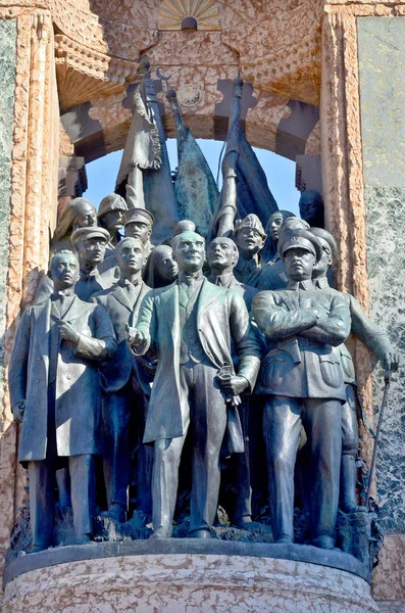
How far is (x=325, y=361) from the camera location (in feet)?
29.3

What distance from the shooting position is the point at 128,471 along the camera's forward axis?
8.98 m

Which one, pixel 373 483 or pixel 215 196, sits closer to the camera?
pixel 373 483

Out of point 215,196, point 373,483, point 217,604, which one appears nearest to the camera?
point 217,604

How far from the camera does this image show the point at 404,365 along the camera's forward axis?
9.98m

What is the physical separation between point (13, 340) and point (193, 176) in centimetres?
233

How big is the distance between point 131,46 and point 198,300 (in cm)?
381

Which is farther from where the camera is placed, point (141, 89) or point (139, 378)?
point (141, 89)

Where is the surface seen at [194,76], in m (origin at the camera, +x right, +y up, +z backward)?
(-0.07, 1.97, -12.02)

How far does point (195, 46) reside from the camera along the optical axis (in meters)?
12.1

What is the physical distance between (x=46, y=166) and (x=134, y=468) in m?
2.76

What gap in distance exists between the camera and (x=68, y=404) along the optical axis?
8805 millimetres

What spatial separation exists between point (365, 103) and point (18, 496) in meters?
4.03

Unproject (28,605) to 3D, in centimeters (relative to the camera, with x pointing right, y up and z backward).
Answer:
(-102, -174, -816)

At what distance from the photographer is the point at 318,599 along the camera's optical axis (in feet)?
26.6

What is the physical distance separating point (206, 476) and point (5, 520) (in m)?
1.75

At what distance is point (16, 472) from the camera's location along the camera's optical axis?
9.66 m

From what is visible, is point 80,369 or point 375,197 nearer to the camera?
point 80,369

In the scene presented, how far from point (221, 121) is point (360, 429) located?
3481mm

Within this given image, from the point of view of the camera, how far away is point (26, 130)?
10734 millimetres

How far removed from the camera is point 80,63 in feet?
38.0

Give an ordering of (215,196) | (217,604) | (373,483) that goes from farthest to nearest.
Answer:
(215,196), (373,483), (217,604)

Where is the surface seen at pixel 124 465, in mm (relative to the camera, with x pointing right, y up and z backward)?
(-497, -1016, -8984)
